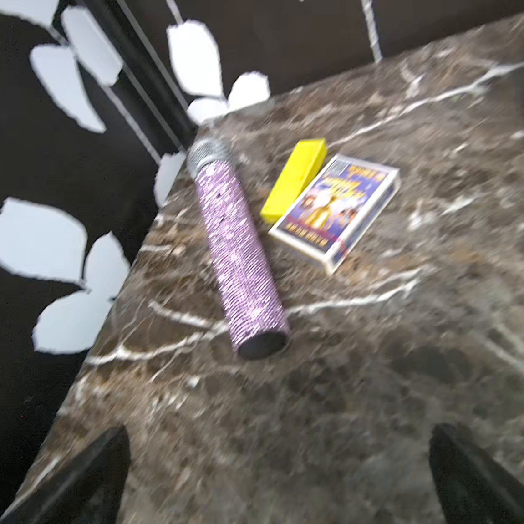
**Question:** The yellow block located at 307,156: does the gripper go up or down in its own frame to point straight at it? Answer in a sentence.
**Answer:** It's up.

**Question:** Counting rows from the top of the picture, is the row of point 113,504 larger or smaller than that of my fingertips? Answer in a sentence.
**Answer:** The row number is larger for point 113,504.

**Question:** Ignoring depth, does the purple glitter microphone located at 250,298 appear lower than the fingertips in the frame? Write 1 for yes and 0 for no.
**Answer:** 0.

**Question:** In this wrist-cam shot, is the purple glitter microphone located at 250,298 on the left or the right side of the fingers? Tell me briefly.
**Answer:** Left for the purple glitter microphone located at 250,298.

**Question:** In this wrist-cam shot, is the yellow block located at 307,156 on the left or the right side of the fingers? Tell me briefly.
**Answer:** Right for the yellow block located at 307,156.

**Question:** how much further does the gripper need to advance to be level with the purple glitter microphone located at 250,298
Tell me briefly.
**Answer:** 10.3 cm more.

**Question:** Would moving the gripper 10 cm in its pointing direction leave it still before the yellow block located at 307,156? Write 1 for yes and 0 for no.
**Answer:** 1

